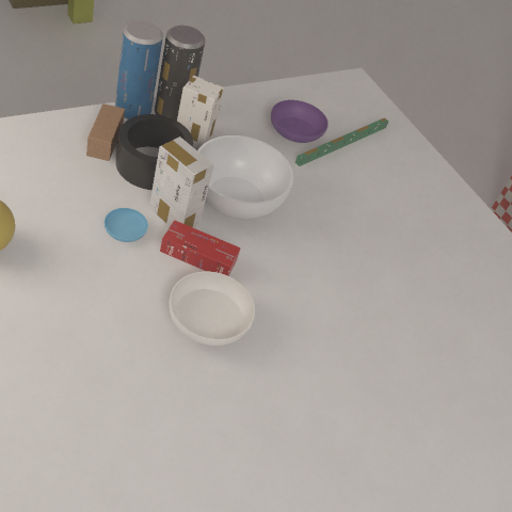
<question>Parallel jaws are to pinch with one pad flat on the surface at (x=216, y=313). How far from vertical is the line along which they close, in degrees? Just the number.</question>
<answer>0</answer>
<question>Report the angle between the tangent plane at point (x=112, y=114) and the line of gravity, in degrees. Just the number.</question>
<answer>90</answer>
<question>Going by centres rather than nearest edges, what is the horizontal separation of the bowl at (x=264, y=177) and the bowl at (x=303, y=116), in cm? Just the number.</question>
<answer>18.2</answer>
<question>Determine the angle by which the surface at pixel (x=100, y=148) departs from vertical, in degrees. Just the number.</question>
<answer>0</answer>
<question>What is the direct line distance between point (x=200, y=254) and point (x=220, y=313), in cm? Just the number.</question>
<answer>7.8</answer>
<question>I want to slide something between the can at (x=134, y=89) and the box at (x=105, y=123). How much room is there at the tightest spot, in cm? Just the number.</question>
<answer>1.6</answer>
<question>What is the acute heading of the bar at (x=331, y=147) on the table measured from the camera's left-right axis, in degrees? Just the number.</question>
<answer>42</answer>
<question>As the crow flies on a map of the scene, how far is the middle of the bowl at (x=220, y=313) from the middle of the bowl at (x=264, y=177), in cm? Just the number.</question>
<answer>21.3</answer>
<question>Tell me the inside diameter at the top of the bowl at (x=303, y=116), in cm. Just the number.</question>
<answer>8.3</answer>
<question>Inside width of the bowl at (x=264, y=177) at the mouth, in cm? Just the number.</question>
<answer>12.4</answer>
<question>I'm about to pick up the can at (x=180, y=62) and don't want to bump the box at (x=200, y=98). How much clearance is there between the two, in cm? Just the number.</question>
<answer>0.8</answer>
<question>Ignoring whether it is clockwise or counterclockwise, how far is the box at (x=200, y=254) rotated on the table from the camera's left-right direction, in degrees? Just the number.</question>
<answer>19</answer>
